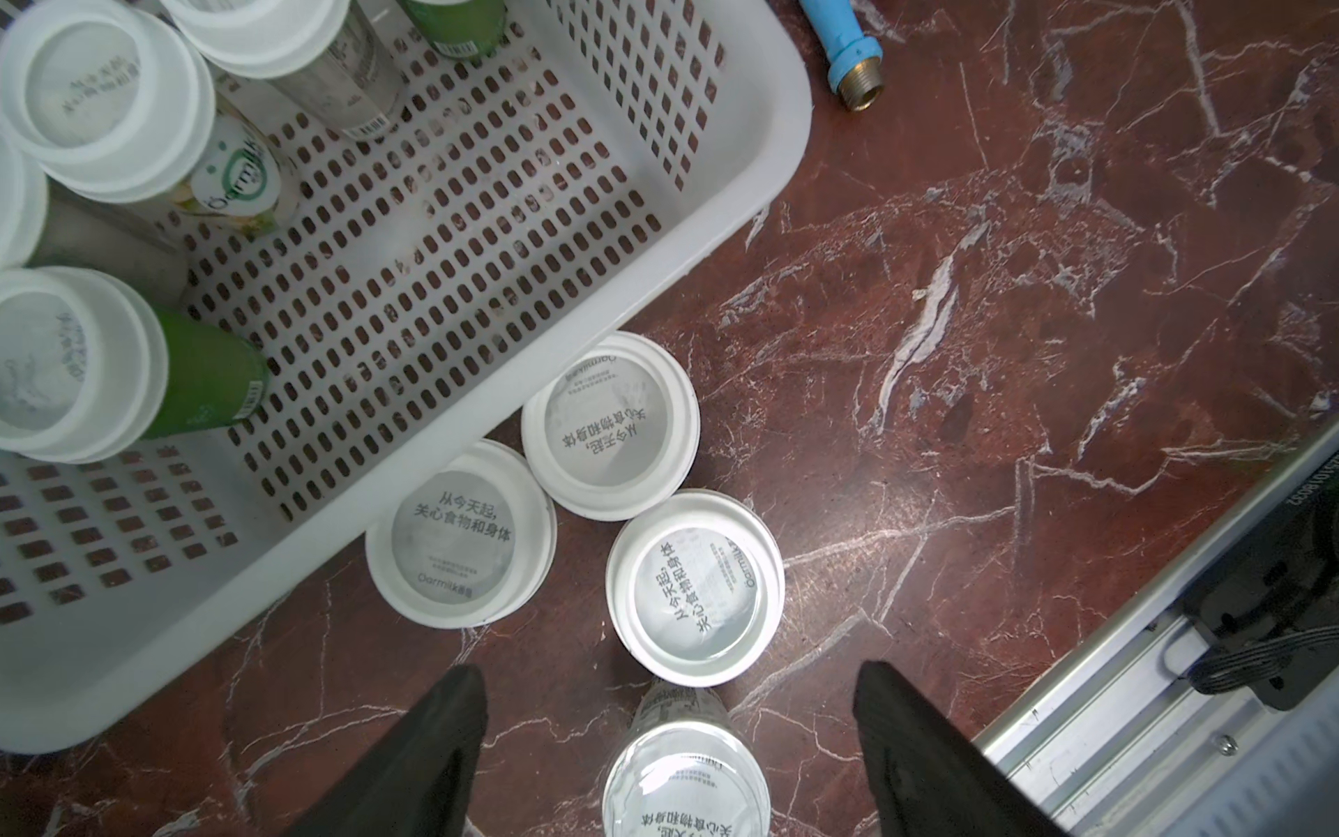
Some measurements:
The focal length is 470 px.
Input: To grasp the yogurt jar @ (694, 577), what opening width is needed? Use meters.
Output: I'd estimate 0.070 meters.
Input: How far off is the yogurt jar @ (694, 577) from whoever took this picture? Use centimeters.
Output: Roughly 19.4 centimeters from the viewpoint.
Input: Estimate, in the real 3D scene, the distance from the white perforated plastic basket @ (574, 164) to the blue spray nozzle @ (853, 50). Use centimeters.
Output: Close to 15.7 centimeters.
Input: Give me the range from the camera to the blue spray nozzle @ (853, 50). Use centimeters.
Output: The camera is 24.4 centimeters from the blue spray nozzle @ (853, 50).
